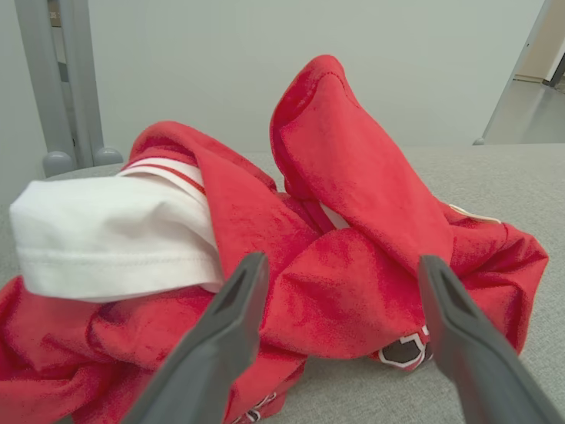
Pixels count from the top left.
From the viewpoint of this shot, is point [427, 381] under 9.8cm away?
nope

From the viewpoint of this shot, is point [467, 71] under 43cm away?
nope

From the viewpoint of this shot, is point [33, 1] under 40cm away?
nope

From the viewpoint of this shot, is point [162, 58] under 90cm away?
yep

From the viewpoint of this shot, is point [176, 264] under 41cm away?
yep

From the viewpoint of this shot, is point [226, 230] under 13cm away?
nope

